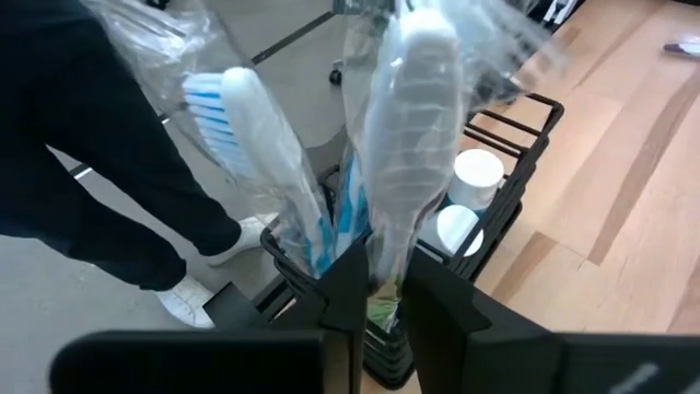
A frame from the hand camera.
camera to pixel (154, 309) distance pls
Use millimetres. Answer in JSON.
Answer:
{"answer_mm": 1094}
Please estimate how far pixel (561, 195) lies from pixel (154, 309). Use millimetres. Answer in JSON.
Answer:
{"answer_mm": 1179}
How far from the camera would you say pixel (674, 23) is in millimetres? Answer in JSON.
Answer:
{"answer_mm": 376}
For this image, determine the depth of pixel (173, 164). Use millimetres. Answer in JSON.
Answer:
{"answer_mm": 799}
Depth estimate for pixel (97, 321), please. Use millimetres. Answer in JSON.
Answer:
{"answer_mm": 1093}
